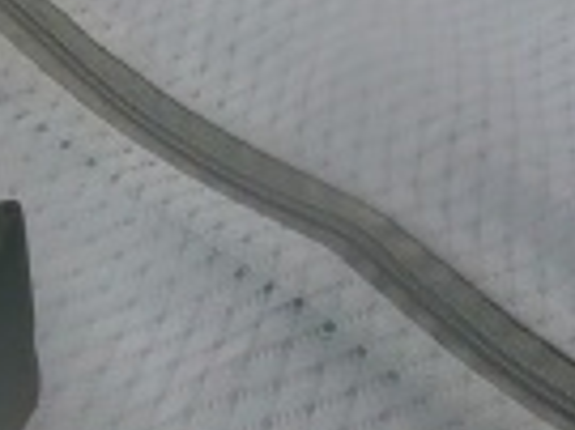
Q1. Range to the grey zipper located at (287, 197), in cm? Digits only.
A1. 17.8

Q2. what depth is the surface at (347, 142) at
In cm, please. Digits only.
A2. 18.5

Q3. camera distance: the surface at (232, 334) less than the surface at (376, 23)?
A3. Yes.

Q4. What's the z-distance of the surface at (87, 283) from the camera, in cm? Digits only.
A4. 17.0

